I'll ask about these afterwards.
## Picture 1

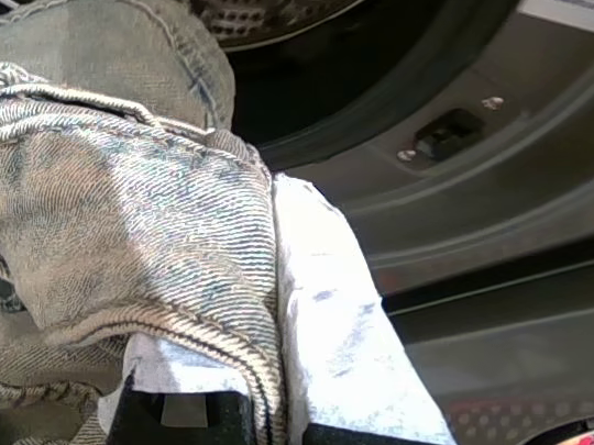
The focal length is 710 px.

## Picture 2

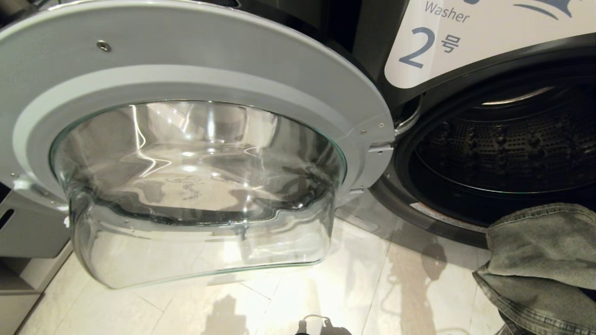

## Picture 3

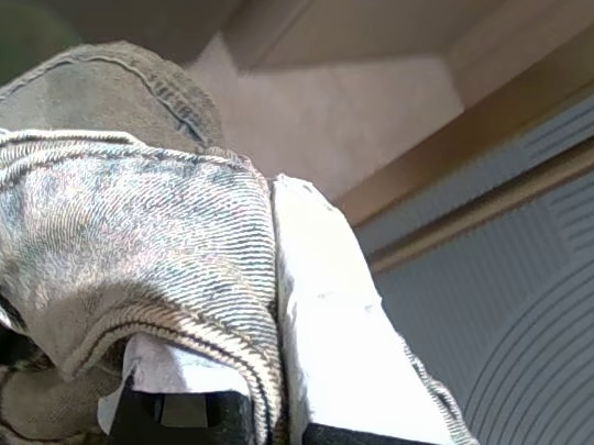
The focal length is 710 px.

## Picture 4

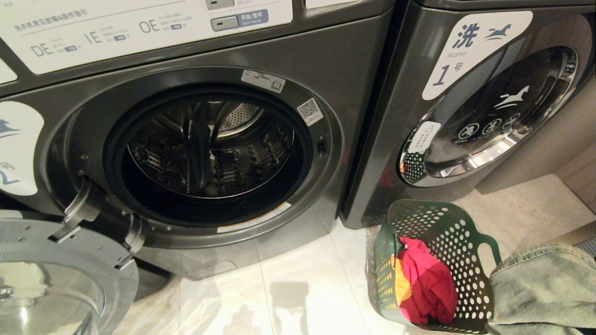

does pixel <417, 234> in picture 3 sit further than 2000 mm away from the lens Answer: no
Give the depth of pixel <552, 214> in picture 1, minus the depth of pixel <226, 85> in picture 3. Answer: -678 mm
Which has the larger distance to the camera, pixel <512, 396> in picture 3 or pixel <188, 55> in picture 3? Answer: pixel <188, 55> in picture 3
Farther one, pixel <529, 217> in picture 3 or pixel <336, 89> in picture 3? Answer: pixel <336, 89> in picture 3
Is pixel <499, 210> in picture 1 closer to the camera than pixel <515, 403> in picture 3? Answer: yes
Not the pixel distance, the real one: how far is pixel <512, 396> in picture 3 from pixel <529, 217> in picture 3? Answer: approximately 190 mm
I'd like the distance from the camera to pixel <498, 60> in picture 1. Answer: approximately 358 mm
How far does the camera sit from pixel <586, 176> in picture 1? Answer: approximately 388 mm
